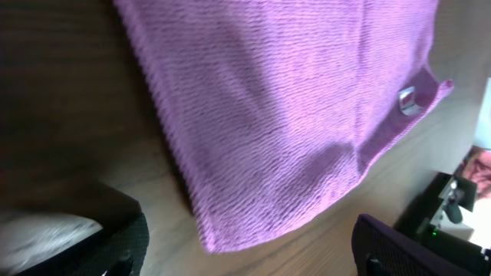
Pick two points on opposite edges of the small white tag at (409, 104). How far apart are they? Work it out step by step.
Actual size ≈ 2.7 cm
Opposite edges: (404, 88), (413, 114)
Size in the image = √((413 − 404)² + (114 − 88)²) = 28 px
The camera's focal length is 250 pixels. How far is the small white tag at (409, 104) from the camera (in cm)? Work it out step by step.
Distance from the camera = focal length × actual size / size in the image = 250 × 2.7 / 28 = 24.1 cm
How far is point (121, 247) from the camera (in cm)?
8.1
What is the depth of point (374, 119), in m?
0.207
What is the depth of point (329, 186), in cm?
14.7
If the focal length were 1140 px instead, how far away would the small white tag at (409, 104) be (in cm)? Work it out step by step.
Distance from the camera = focal length × actual size / size in the image = 1140 × 2.7 / 28 = 109.9 cm
